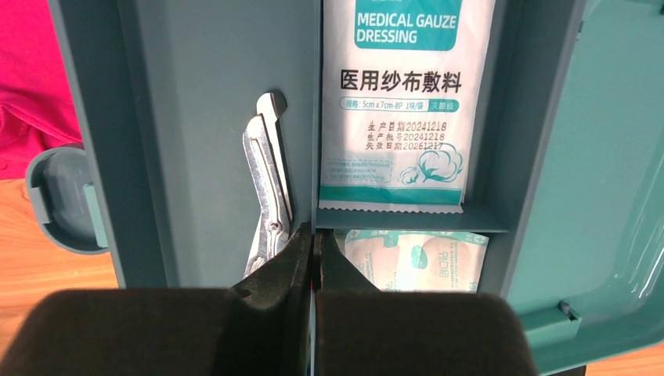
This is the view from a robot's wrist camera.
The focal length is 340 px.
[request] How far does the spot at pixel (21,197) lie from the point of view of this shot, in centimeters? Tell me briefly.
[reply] The range from the camera to the spot at pixel (21,197) is 25.5 centimeters.
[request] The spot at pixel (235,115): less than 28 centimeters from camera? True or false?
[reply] true
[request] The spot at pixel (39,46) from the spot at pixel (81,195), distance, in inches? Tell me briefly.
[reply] Going straight from the spot at pixel (39,46) to the spot at pixel (81,195) covers 4.8 inches.
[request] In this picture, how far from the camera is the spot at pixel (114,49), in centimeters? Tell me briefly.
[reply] The distance between the lens and the spot at pixel (114,49) is 12.2 centimeters.
